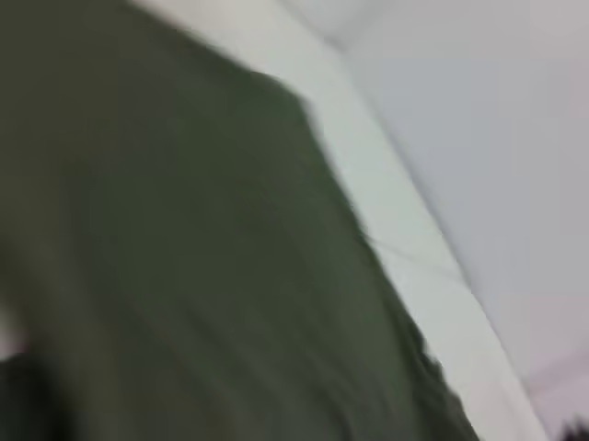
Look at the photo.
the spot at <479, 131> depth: 99.2 cm
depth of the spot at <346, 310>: 55.0 cm
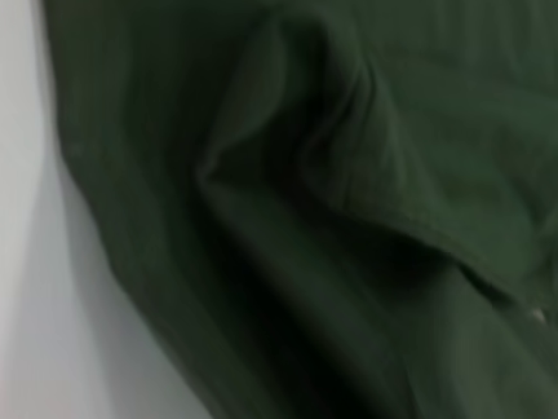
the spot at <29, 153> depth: 21.2 cm
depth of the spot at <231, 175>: 25.1 cm
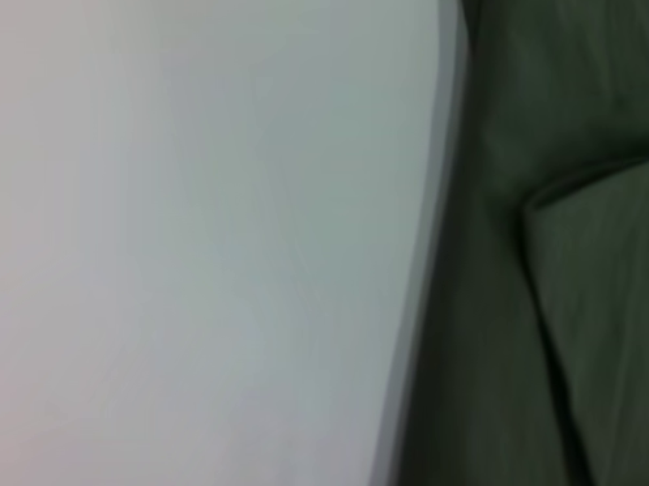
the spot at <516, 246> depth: 23.7 cm
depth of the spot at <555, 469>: 24.0 cm
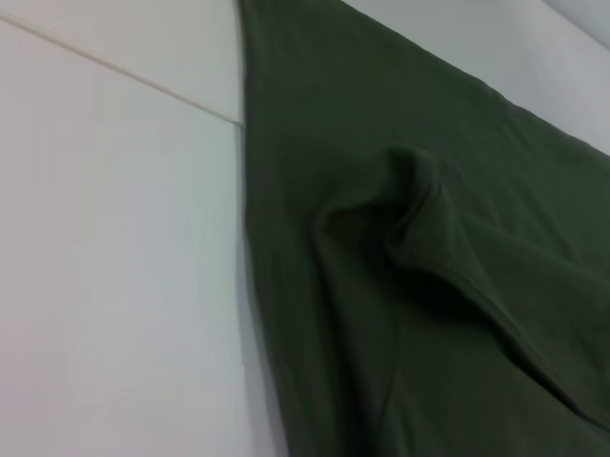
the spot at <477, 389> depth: 27.0 cm
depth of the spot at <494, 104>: 48.8 cm
